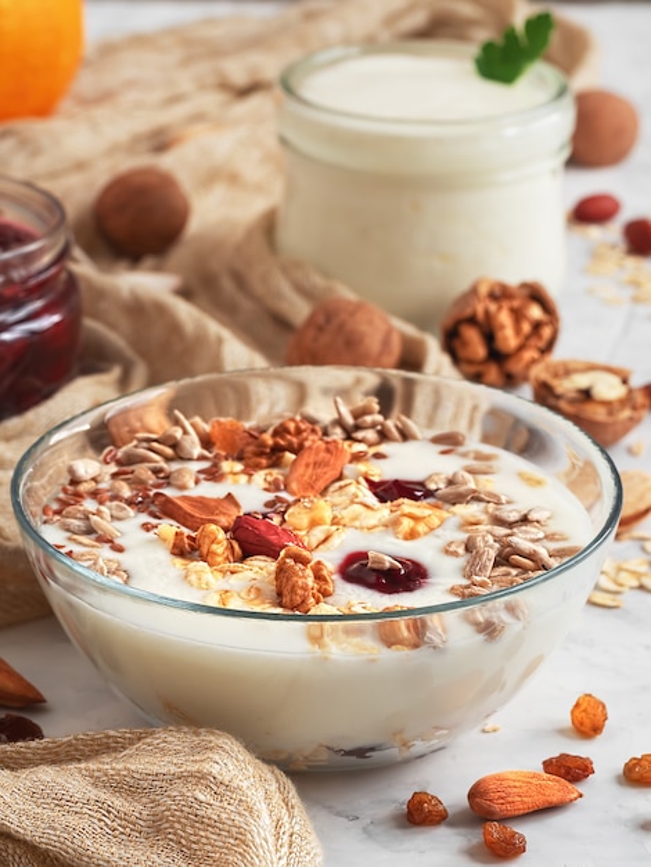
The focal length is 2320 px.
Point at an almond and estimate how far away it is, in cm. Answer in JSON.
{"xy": [520, 794], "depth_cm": 50.3}
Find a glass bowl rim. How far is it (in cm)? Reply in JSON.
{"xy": [255, 615], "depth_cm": 47.8}
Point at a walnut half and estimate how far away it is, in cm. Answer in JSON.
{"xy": [500, 331], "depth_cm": 68.5}
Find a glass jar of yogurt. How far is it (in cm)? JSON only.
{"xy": [423, 173], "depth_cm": 69.3}
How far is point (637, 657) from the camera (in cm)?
56.4
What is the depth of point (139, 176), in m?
0.77
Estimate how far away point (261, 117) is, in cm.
84.3
